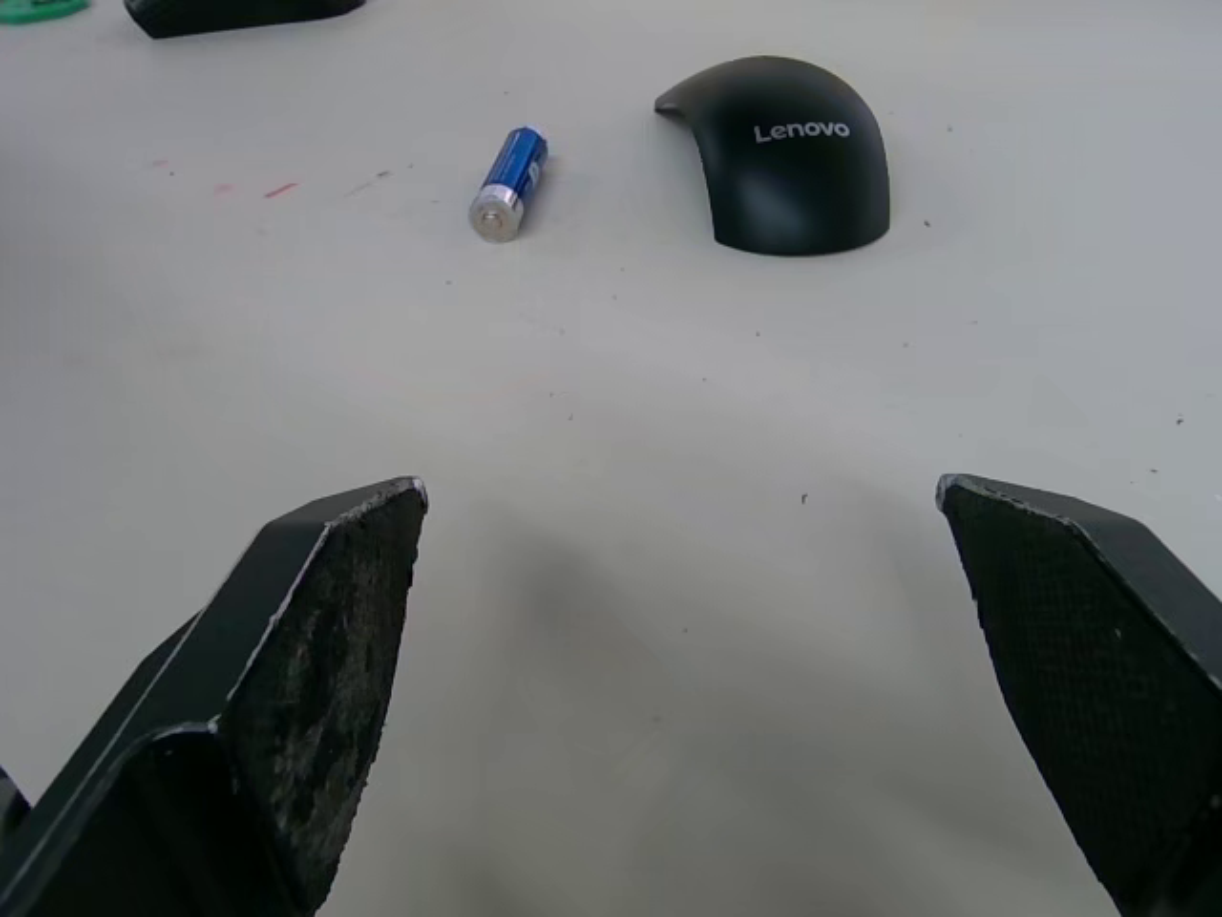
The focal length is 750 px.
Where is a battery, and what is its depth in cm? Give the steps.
Position in the image: (510, 182)
Edge pixels: (488, 175), (532, 193)
Apparent span = sqrt((532 - 488)^2 + (193 - 175)^2) = 48 px
Real span: about 1.3 cm
Depth = focal length * real span / apparent span = 750 * 1.3 / 48 = 20.3 cm
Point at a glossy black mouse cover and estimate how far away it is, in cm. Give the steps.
Position in the image: (787, 134)
Edge pixels: (709, 193), (874, 116)
Apparent span = sqrt((874 - 709)^2 + (193 - 116)^2) = 182 px
Real span: about 5.2 cm
Depth = focal length * real span / apparent span = 750 * 5.2 / 182 = 21.4 cm
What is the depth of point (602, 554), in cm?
12.5
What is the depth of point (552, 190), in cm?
21.8
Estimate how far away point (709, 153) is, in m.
0.206
